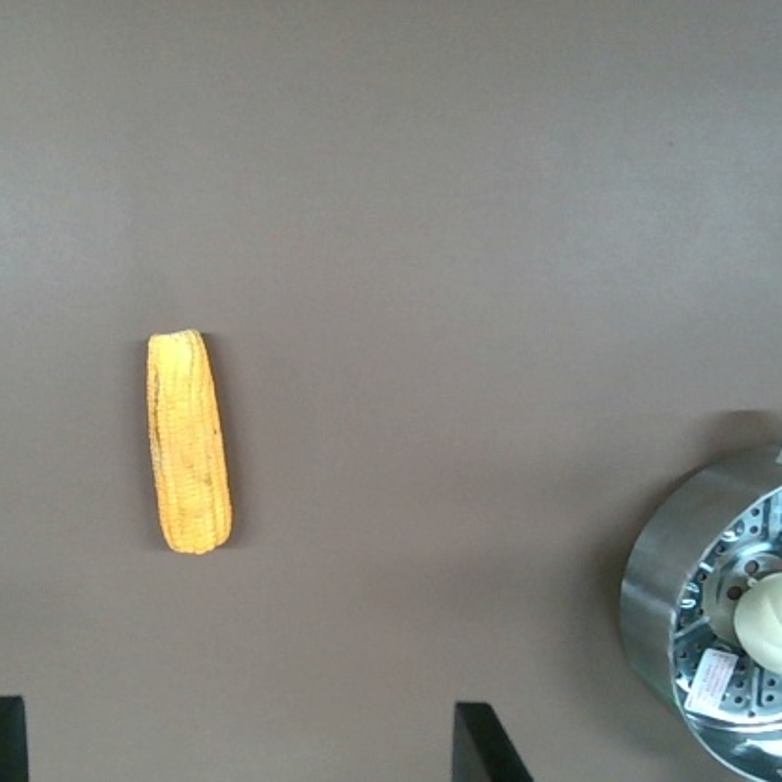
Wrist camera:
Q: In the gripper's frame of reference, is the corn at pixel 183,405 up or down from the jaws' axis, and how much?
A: It's 54 mm up.
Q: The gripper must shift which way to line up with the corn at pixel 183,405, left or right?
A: Looks like left.
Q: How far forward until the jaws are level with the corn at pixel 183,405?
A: Approx. 334 mm.
